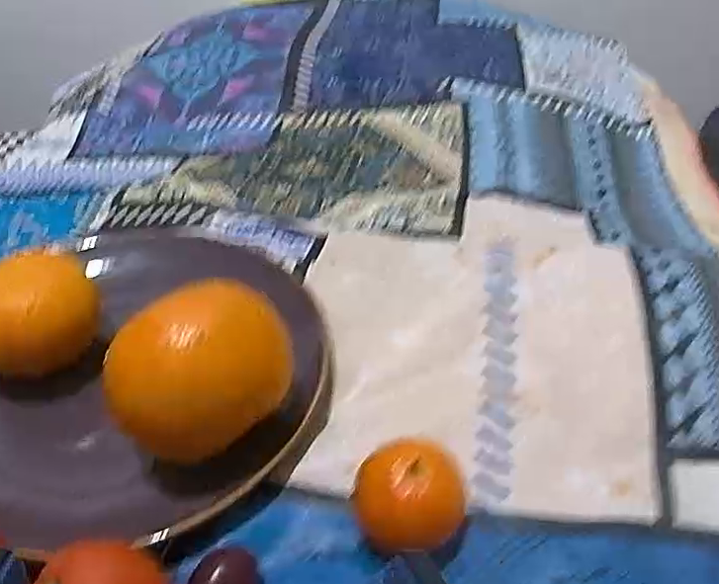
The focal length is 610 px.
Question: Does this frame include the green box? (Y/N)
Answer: N

Question: Is there a dark purple plate in view? (Y/N)
Answer: Y

